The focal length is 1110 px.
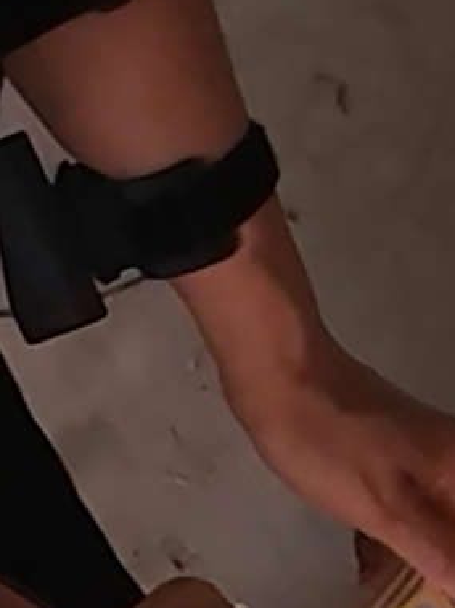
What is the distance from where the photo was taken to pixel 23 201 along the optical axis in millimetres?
382

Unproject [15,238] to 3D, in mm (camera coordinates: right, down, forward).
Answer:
(-74, -23, 388)

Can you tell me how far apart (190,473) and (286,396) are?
56.7cm

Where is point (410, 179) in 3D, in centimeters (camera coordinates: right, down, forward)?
(17.1, -11.7, 102.5)

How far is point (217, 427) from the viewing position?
3.131 ft

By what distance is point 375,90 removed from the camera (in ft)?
3.447

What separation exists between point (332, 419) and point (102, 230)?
102 millimetres

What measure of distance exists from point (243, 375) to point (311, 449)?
0.034m

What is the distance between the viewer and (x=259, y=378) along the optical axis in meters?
0.382

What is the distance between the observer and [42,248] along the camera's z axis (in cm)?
38.5

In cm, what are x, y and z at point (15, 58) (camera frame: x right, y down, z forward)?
(-7.0, -8.1, 36.0)

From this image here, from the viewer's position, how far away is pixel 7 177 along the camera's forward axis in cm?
38.1

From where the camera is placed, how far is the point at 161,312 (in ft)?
3.212

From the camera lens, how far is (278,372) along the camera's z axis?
37.9 cm

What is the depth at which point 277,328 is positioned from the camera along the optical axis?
1.236 feet
